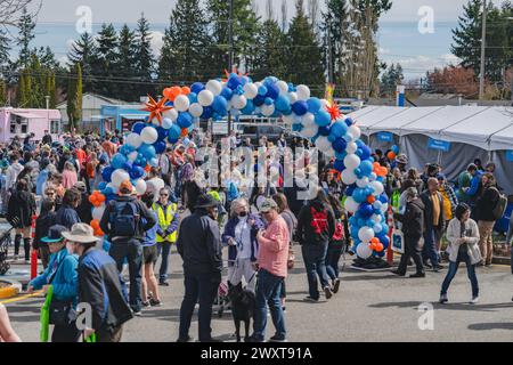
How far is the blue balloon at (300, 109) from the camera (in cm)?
1382.0
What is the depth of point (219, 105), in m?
13.44
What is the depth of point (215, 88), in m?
13.46
